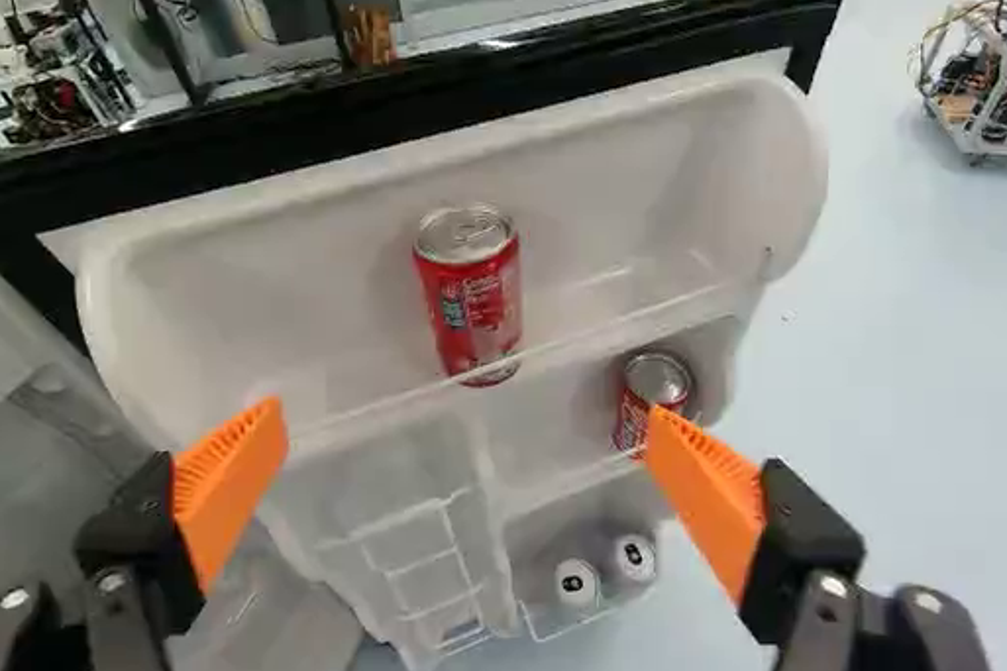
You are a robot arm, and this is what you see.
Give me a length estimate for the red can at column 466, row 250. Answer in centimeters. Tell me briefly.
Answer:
Roughly 9.0 centimeters at its longest.
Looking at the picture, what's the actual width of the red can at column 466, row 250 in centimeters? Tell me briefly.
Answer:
Probably around 5.1 centimeters.
